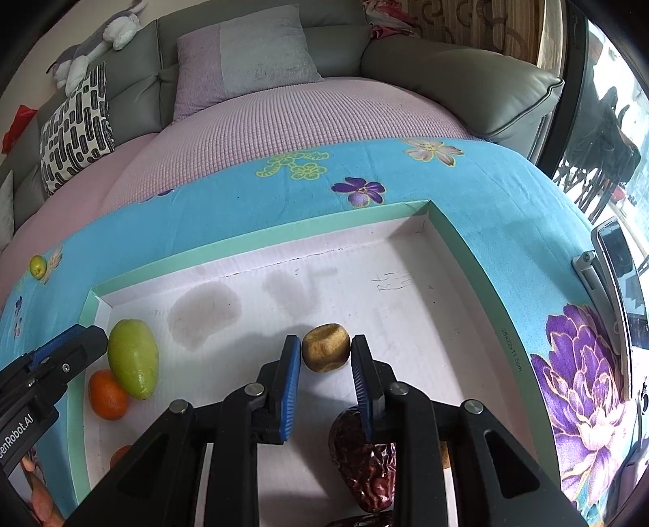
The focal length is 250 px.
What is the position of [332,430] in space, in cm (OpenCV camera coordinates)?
(0.4, 6.8, 9.7)

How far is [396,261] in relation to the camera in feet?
0.551

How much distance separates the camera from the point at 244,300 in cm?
16.0

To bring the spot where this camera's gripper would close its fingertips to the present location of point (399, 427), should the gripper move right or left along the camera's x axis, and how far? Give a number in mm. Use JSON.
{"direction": "right", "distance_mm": 22}

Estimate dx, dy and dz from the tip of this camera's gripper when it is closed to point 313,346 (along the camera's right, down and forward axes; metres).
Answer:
(-0.006, -0.004, -0.013)

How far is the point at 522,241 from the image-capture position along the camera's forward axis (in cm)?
16.8

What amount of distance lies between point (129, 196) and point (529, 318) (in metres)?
0.520

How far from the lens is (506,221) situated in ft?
0.599

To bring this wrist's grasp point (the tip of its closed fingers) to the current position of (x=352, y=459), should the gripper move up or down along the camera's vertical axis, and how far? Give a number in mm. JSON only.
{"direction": "down", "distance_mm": 38}

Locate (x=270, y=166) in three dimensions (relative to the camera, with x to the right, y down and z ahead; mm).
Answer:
(-59, -126, 255)

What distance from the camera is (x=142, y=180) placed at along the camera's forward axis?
1.017ft

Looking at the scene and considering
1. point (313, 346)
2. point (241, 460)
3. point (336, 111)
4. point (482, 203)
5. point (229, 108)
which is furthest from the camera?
point (229, 108)

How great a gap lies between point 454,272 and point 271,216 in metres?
0.151

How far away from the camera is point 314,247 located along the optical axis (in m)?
0.173

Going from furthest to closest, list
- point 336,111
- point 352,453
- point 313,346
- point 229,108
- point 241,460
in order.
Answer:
point 229,108 > point 336,111 > point 313,346 > point 352,453 > point 241,460

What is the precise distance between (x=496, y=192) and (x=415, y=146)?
11.5 cm

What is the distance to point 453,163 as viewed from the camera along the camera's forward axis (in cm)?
24.1

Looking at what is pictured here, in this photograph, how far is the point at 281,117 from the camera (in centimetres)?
34.2

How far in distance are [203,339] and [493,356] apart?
181mm

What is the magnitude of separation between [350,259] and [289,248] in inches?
1.69

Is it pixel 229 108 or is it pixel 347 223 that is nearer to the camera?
pixel 347 223

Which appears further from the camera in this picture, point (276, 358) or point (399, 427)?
point (276, 358)

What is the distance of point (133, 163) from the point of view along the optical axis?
1.227 feet

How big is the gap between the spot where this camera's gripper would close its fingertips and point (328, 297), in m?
0.037

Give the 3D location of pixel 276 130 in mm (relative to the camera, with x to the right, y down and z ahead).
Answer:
(-71, -223, 322)

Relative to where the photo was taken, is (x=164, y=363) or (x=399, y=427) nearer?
(x=399, y=427)

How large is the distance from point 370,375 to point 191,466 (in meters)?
0.066
